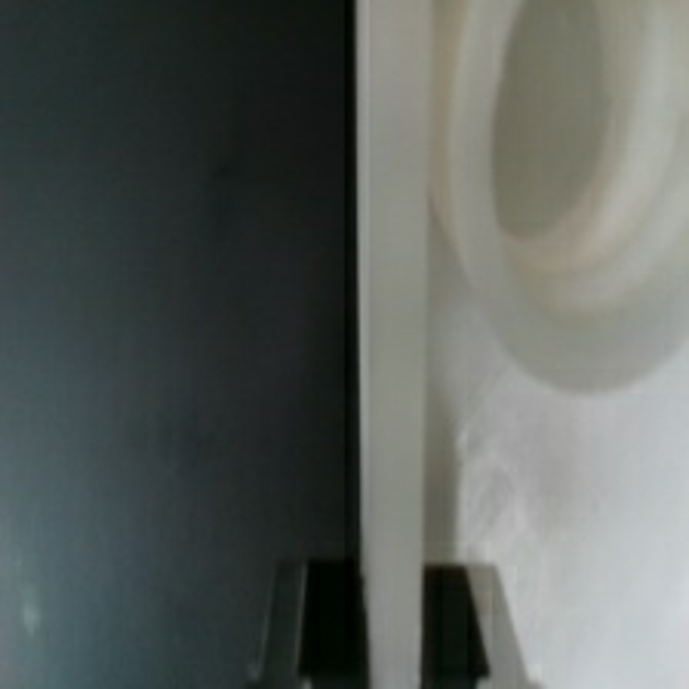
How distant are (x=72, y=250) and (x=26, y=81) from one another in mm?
18

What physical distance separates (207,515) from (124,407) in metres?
0.02

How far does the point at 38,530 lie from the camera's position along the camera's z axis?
3.99 inches

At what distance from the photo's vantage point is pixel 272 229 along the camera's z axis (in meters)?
0.09

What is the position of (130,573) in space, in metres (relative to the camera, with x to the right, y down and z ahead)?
(-0.046, 0.028, 0.103)

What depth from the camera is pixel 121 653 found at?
0.11 m

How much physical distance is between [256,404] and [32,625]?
5.9cm

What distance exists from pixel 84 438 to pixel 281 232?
0.153ft

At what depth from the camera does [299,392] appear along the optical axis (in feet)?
0.31

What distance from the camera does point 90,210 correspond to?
0.289ft

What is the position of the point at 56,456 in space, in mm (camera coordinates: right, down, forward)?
(-59, 13, 98)

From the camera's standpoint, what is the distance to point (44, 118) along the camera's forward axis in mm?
85

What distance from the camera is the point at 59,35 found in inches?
3.24

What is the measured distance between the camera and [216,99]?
0.08 meters

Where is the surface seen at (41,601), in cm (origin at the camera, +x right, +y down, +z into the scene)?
(-6.6, 3.2, 10.5)

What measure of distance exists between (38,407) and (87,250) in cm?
2.2

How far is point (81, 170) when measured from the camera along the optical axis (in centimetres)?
8.7

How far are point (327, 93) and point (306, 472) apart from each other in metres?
0.04
